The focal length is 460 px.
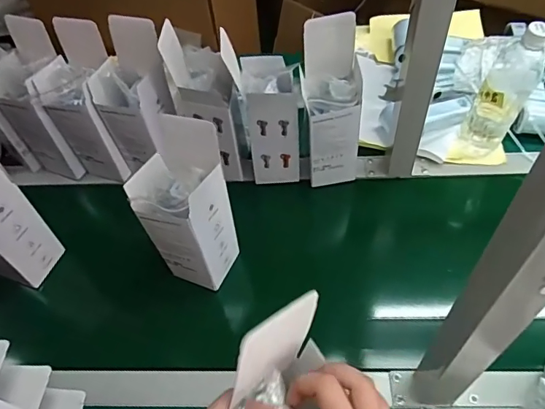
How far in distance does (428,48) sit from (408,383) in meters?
0.400

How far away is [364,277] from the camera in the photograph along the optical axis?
1.031 metres

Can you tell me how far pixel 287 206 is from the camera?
793mm

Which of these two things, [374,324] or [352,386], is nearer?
[352,386]

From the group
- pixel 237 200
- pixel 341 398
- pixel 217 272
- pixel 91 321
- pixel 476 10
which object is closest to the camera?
pixel 341 398

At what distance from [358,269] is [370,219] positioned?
0.183 meters

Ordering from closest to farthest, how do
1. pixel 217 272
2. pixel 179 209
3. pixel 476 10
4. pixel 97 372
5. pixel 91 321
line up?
pixel 179 209, pixel 217 272, pixel 97 372, pixel 476 10, pixel 91 321

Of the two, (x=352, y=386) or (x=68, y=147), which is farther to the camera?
(x=68, y=147)

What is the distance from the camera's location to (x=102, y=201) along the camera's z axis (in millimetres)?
958

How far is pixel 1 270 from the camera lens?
0.637m

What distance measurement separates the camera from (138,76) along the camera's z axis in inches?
25.23

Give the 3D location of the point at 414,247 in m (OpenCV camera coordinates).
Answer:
(0.280, 0.086, 0.919)

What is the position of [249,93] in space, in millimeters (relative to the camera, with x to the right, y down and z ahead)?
(-29, -142, 596)

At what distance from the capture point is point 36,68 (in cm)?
65.5

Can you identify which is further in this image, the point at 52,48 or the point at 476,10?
the point at 476,10

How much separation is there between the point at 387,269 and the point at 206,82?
1.877 feet

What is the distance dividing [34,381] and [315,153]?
44.8cm

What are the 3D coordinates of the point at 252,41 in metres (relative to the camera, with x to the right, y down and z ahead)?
(-0.055, -0.439, 1.255)

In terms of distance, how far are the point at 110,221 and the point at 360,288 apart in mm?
566

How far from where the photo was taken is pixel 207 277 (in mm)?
614

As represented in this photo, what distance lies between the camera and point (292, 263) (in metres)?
0.950

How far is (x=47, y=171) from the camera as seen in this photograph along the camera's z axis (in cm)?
79.9

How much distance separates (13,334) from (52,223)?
8.87 inches
